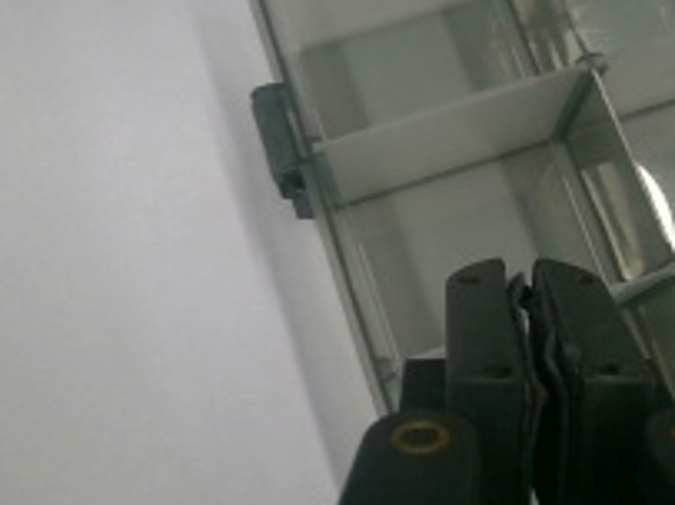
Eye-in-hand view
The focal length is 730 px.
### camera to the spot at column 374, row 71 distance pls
202 mm.

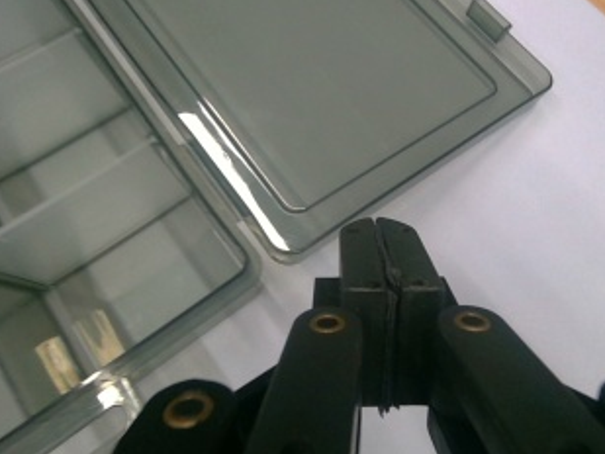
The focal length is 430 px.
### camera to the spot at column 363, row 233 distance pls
98 mm.

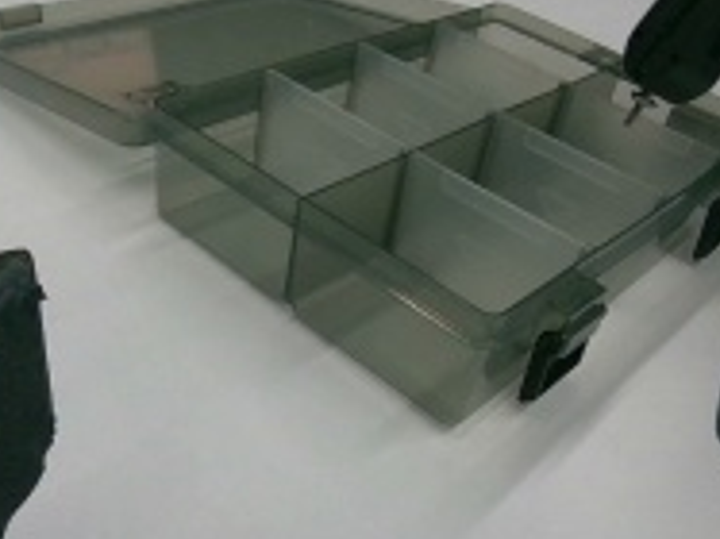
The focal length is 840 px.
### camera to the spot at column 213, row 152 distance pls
243 mm.

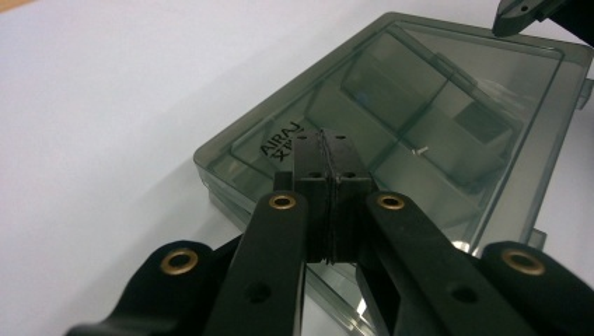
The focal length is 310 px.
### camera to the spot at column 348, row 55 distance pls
217 mm.

